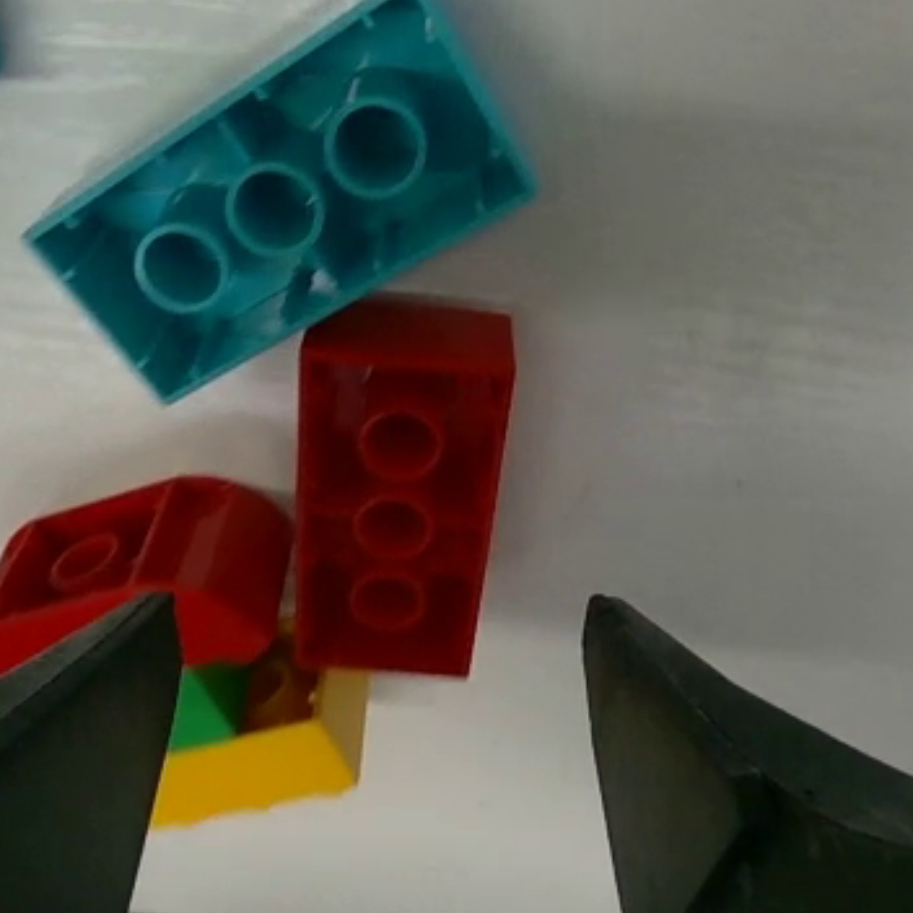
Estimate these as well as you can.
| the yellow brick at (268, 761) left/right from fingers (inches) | left: 0.8 |
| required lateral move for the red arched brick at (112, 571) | left |
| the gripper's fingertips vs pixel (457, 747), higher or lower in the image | higher |
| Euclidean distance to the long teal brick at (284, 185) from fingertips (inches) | 2.5 |
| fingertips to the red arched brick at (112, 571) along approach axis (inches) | 0.8 |
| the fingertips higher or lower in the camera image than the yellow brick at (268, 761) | higher |
